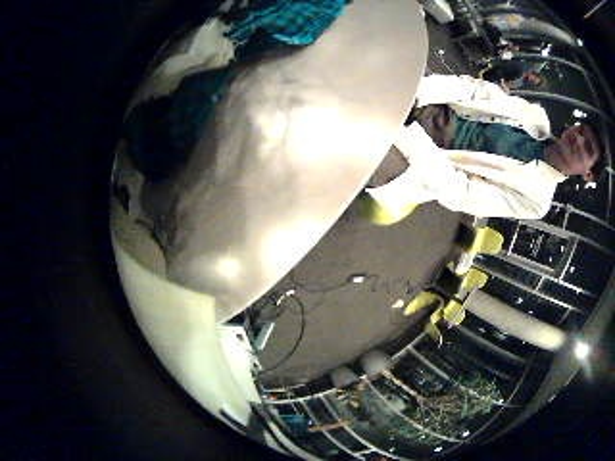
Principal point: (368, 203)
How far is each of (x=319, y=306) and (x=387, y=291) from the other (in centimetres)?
79.9

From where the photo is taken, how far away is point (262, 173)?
85mm

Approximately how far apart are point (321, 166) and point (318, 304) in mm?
1335

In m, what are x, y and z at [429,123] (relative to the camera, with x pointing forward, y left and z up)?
(0.433, -0.206, 0.270)

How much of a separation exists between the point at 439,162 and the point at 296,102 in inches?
15.65

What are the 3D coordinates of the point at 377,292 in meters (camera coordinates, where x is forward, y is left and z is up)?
(1.417, -0.092, -0.982)

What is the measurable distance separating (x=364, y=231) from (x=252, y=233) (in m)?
1.059

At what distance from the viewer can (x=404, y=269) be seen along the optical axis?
1592 mm

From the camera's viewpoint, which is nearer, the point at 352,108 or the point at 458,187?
the point at 352,108

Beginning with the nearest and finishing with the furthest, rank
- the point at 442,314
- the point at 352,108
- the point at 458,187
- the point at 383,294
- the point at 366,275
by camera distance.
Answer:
the point at 352,108, the point at 458,187, the point at 366,275, the point at 383,294, the point at 442,314

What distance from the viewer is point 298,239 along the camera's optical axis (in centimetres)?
11.1

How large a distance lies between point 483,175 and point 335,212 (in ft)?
1.460

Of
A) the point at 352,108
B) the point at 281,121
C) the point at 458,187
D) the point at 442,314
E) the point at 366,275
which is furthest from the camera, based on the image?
the point at 442,314

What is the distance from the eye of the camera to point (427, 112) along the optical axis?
0.426m

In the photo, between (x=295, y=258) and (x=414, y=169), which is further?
(x=414, y=169)

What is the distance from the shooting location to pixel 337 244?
3.333 feet

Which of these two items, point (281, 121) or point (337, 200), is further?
point (337, 200)

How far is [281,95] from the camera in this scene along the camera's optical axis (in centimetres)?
7.7

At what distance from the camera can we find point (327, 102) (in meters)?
0.098

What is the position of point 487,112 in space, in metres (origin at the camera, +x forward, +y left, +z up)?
(0.345, -0.400, 0.307)

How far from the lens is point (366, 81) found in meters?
0.111

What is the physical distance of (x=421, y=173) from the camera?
0.406 metres

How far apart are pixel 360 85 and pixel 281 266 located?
0.175 meters
